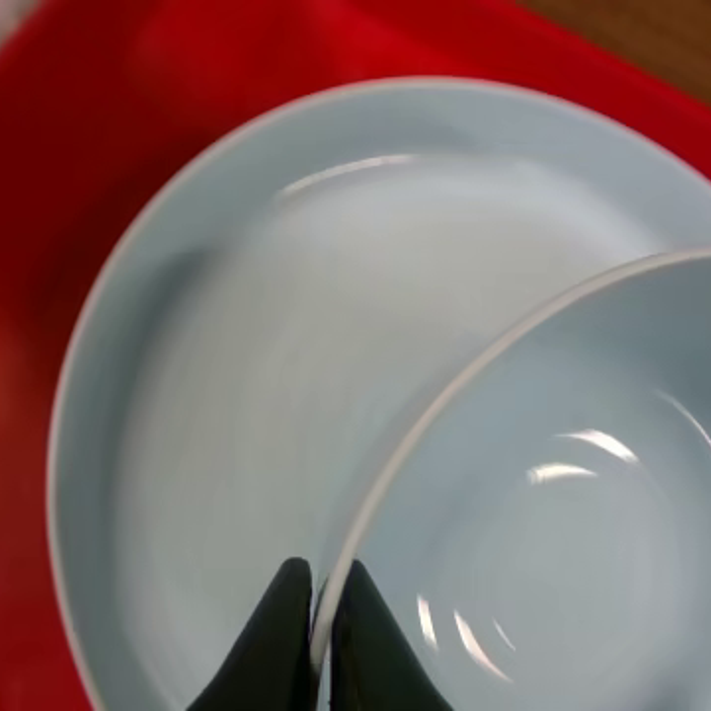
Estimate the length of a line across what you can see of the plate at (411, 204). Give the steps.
Real size ~ 16.5 cm
Edge pixels: (51, 543), (589, 112)
Size in the image = sqrt((589 - 51)**2 + (543 - 112)**2) = 689 px
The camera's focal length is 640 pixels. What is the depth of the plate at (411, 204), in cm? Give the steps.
Distance from the camera = focal length * real size / size in the image = 640 * 16.5 / 689 = 15.3 cm
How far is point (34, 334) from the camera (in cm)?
14.3
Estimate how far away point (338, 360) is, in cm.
15.0
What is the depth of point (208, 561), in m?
0.13
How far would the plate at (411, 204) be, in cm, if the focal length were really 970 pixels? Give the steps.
Distance from the camera = focal length * real size / size in the image = 970 * 16.5 / 689 = 23.2 cm
